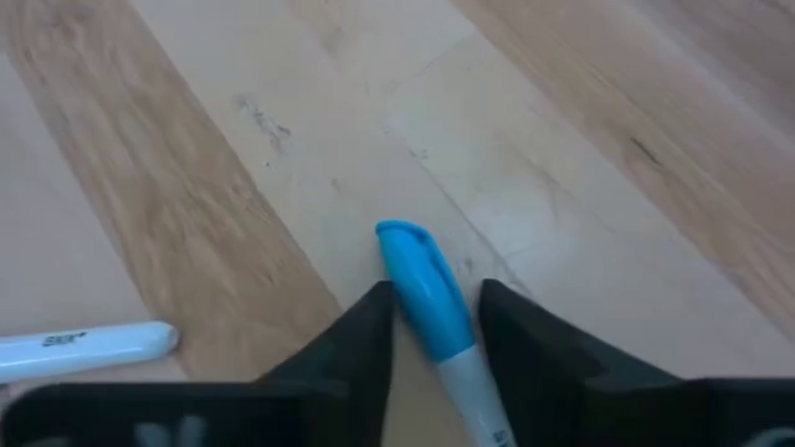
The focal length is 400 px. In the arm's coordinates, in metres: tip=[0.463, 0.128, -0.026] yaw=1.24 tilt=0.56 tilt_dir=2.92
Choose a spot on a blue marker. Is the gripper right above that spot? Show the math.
Blue marker: at (427, 296)
Where the gripper would land: (437, 293)
Gap right in the image ≈ -0.003 m
Gap up in the image ≈ -0.001 m
Image right, in the arm's axes = (cos(yaw), sin(yaw)) = (cos(1.24), sin(1.24)) = (0.325, 0.946)
Image up, in the arm's axes = (-sin(yaw), cos(yaw)) = (-0.946, 0.325)
Move = gap right · image right + gap up · image up = -0.003 · (0.325, 0.946) + (-0.001) · (-0.946, 0.325) = (0.000, -0.003) m
Goal = tip + move = (0.463, 0.128) + (0.000, -0.003) = (0.463, 0.125) m
Length of the move = √(0.000² + (-0.003)²) = 0.003 m
Lined up (within 0.02 m)? 0.003 < 0.02, so yes
